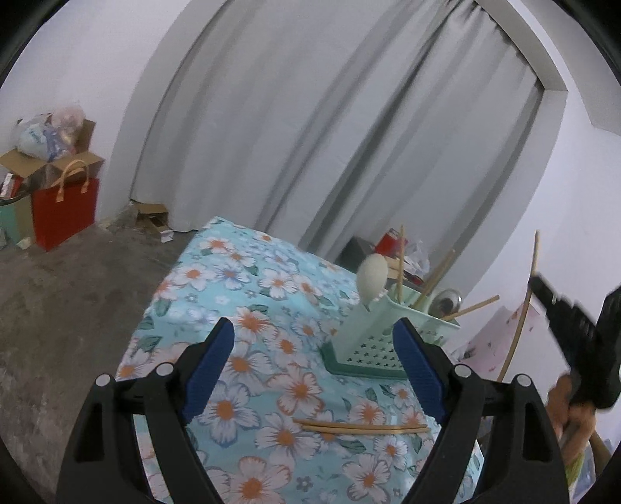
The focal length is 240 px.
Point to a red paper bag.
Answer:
[64,211]

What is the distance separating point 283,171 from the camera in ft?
3.881

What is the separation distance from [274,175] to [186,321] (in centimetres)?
104.4

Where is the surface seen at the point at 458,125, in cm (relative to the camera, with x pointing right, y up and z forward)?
(91.5, 83.9, 109.2)

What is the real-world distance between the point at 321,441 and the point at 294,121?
122.4 cm

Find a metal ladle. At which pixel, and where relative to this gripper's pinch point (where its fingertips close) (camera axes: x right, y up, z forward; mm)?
(446,300), offset (209, -26, 190)

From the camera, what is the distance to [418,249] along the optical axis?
1452mm

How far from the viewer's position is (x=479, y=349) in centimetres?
135.0

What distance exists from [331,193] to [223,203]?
582 mm

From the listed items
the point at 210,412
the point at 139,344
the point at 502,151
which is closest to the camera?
the point at 210,412

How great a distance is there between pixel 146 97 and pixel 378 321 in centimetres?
129.5

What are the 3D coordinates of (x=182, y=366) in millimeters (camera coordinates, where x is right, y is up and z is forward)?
(-46, -38, 71)

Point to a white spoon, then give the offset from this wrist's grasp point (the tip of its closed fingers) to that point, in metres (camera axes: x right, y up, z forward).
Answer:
(372, 277), offset (0.075, 0.015, 0.156)

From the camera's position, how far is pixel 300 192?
115.6 centimetres

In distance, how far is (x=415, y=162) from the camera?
4.033 ft

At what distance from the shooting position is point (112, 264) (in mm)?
760

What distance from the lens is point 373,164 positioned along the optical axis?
1.082 meters

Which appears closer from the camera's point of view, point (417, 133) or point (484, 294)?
point (417, 133)

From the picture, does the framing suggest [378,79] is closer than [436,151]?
Yes

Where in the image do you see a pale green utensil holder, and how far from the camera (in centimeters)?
(384, 337), 29.7 centimeters

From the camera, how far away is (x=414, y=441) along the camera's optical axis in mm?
253

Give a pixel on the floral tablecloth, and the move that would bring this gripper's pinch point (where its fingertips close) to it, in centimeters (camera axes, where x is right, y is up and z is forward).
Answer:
(241, 294), offset (-10.0, -1.4, 20.2)
